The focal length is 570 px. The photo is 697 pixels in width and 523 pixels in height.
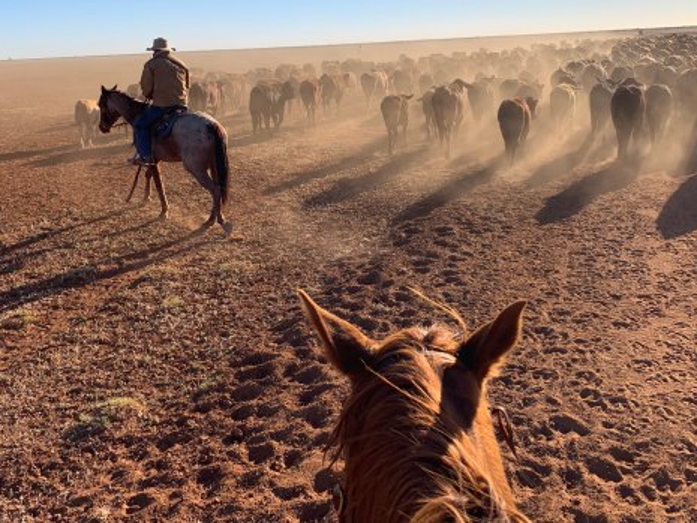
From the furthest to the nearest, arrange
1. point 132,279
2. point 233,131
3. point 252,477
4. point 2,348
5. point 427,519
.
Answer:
point 233,131, point 132,279, point 2,348, point 252,477, point 427,519

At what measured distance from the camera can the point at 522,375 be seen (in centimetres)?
591

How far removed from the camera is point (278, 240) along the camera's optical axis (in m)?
10.2

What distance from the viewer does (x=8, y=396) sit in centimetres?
583

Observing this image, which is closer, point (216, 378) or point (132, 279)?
point (216, 378)

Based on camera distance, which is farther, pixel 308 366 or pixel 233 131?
pixel 233 131

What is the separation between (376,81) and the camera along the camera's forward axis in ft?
92.3

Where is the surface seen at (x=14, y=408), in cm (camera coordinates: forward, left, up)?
(564, 333, -146)

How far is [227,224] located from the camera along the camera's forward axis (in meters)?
10.3

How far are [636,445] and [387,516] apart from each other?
14.0 feet

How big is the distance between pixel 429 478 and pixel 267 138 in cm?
2041

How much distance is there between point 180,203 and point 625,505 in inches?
408

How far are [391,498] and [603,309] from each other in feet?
21.6

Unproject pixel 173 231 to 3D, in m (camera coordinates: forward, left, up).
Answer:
(10.60, 3.26, 0.56)

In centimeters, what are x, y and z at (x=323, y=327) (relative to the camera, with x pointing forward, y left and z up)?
(190, 9, -22)

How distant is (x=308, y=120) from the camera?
82.5ft

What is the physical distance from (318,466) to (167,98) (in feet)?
25.7

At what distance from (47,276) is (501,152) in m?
12.6

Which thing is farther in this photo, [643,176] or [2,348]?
[643,176]

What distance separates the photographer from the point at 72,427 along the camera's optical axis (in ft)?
17.4

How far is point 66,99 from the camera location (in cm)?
4359

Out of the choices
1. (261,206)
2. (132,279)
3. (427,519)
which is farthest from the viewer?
(261,206)

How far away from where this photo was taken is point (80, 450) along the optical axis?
16.5ft
